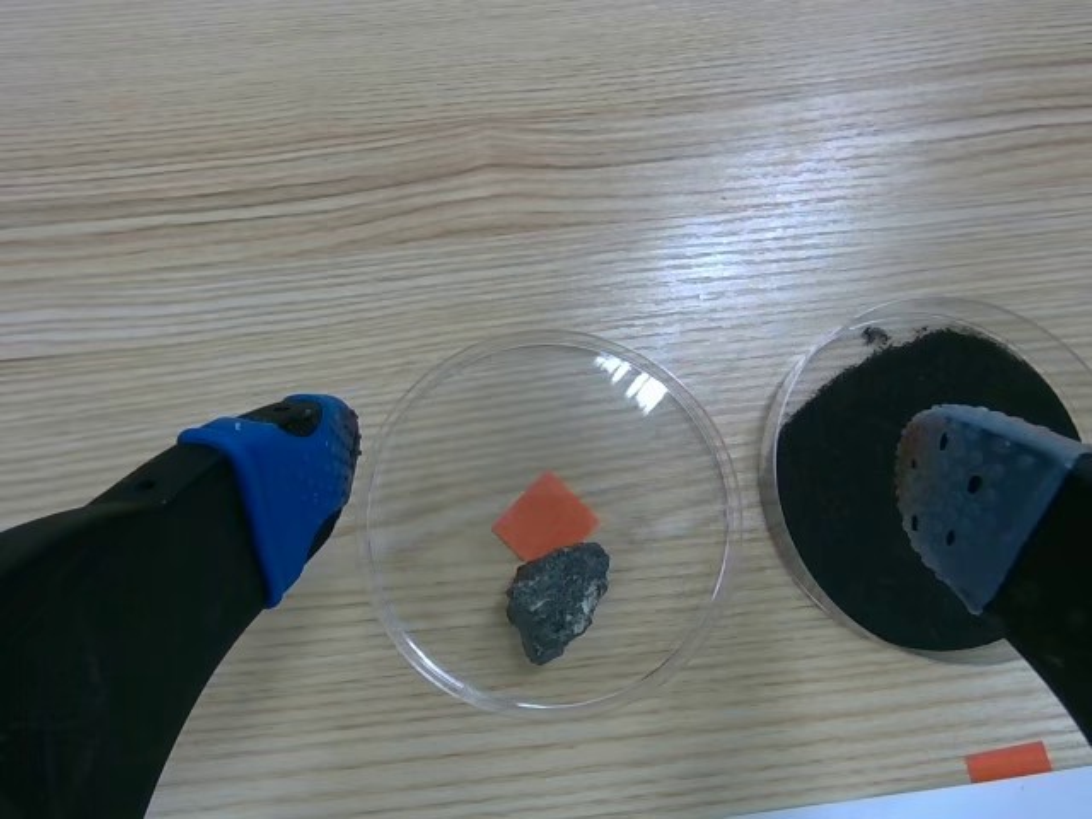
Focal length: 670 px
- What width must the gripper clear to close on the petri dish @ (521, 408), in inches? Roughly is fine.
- That'd be about 4 inches.
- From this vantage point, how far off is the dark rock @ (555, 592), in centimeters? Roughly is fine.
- It's 15 centimeters away.
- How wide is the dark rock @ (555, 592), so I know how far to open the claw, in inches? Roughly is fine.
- Approximately 1 inch.
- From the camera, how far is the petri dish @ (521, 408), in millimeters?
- About 174 millimeters from the camera.
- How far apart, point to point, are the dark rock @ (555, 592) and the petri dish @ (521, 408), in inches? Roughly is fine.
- approx 2 inches
